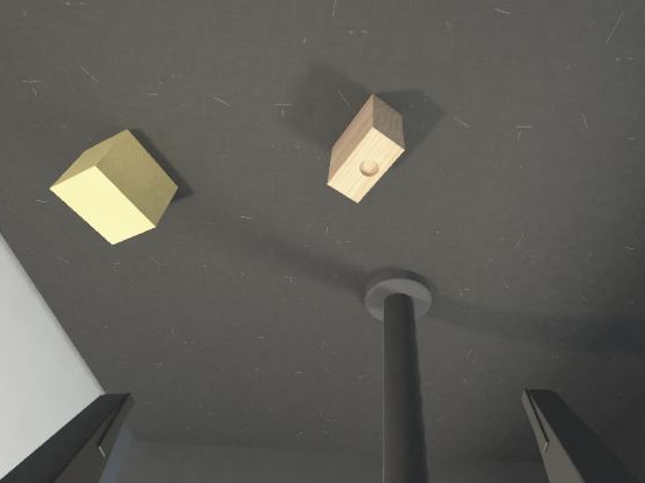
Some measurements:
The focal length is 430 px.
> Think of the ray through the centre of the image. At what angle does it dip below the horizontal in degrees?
49
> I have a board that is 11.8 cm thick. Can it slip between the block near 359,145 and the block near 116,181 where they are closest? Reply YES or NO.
YES
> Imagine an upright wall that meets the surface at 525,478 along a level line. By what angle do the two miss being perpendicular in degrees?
90
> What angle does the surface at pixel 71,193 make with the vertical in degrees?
90
